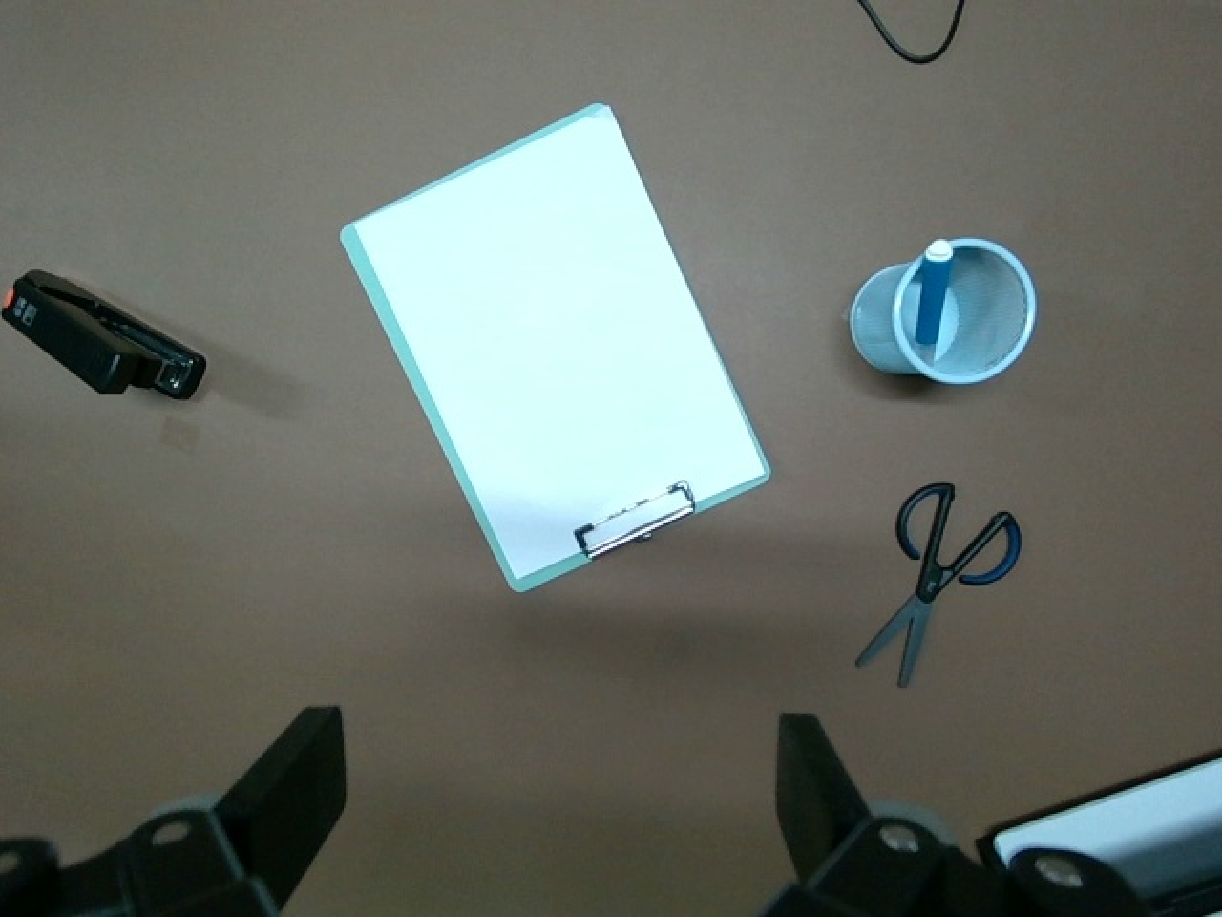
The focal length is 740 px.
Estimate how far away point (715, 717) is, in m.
0.587
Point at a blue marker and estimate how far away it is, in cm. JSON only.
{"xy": [936, 266], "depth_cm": 43.9}
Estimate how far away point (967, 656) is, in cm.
57.8
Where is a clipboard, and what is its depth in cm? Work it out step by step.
Location: (524, 281)
Edge pixels: (471, 165), (649, 535)
Span in the image = sqrt((649 - 471)**2 + (535 - 165)**2) = 411 px
Real span ~ 30.7 cm
Distance from the camera = focal length * real span / span in the image = 740 * 30.7 / 411 = 55.3 cm
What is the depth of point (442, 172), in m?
0.548
